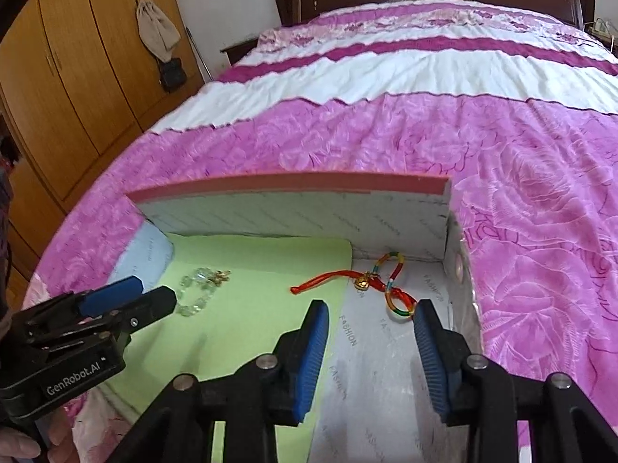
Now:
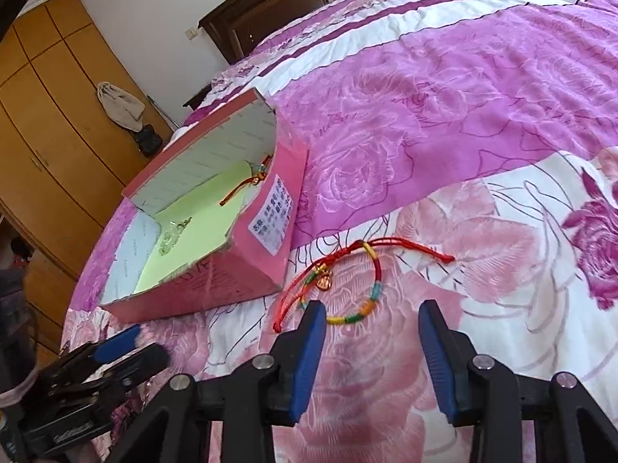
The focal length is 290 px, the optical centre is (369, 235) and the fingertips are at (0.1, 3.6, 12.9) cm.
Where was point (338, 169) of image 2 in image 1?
[511, 346]
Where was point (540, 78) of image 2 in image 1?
out of view
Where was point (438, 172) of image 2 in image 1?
[616, 404]
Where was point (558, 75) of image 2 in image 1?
out of view
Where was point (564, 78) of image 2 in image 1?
out of view
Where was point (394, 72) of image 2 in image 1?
[568, 192]
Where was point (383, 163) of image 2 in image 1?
[568, 365]
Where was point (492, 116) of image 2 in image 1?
out of view
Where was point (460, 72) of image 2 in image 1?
out of view
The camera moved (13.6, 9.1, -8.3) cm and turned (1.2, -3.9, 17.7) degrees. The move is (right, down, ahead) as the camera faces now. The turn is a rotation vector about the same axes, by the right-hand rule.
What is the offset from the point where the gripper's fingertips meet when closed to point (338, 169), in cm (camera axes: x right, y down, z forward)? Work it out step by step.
In image 1: (511, 346)
Lens distortion: too large to triangulate
Estimated depth ~ 22.6 cm
Right of the camera ~ -2.5 cm
Down from the camera ~ -5.3 cm
Offset = (right, down, depth) - fingertips = (-2.5, -5.3, 22.6) - (0.1, 3.6, 12.9) = (-2.6, -8.9, 9.7) cm
Between the fingers? no
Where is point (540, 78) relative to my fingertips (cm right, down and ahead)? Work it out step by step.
In image 1: out of view, so can't triangulate
Estimated depth ~ 20.2 cm
Right of the camera ~ 15.6 cm
Down from the camera ~ -14.4 cm
Offset = (right, down, depth) - fingertips = (15.6, -14.4, 20.2) - (0.1, 3.6, 12.9) = (15.5, -18.0, 7.3) cm
Between the fingers? no
